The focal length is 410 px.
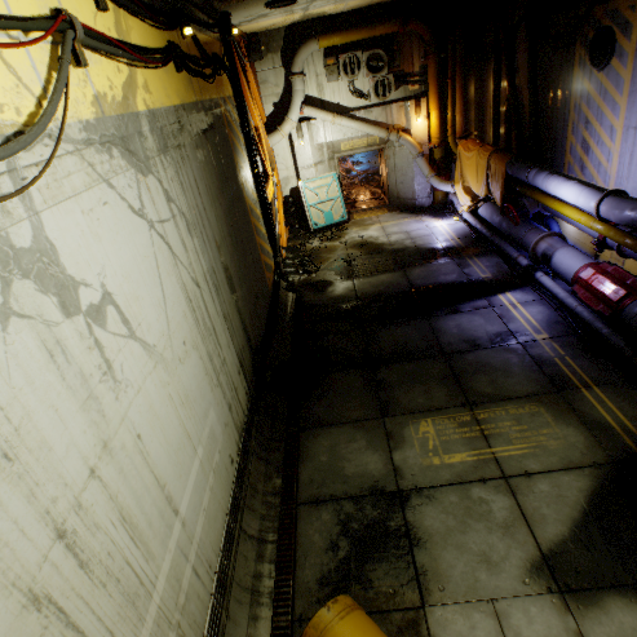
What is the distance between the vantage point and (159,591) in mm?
3392

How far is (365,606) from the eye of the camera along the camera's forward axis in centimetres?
484

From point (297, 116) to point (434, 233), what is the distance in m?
6.62

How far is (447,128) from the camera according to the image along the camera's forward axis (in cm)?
1596

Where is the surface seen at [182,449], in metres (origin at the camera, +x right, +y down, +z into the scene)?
(-1.37, 1.32, 4.20)

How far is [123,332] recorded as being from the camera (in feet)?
11.3

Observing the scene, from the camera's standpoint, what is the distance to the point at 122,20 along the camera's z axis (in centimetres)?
436

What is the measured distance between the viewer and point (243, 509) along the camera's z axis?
575 centimetres

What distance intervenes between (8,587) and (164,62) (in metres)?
5.55

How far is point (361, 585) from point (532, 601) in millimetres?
1878

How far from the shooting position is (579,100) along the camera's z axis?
985cm

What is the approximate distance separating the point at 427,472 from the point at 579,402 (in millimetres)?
2861

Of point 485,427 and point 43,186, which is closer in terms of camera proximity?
point 43,186

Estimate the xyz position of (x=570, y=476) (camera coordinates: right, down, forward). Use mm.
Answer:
(3453, 2155, 5749)

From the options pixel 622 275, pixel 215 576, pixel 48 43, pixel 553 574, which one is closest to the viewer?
pixel 48 43

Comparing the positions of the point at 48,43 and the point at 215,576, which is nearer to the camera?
the point at 48,43

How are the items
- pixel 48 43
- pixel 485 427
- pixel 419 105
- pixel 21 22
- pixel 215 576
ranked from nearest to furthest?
pixel 21 22 < pixel 48 43 < pixel 215 576 < pixel 485 427 < pixel 419 105

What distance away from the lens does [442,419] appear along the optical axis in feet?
23.1

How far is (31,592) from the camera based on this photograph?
220cm

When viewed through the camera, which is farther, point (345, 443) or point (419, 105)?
point (419, 105)

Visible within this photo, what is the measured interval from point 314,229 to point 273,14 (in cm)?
719

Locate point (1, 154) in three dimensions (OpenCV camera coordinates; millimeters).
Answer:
(-1751, -909, 2252)

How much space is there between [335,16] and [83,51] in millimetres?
13852
